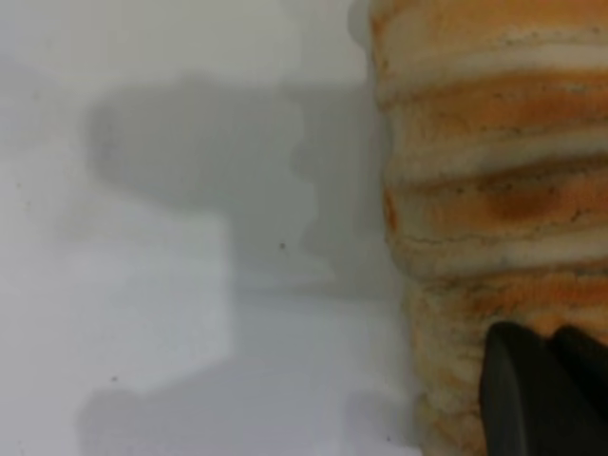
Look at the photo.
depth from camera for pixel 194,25 5.5 inches.
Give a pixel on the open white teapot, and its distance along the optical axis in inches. Open white teapot not visible.
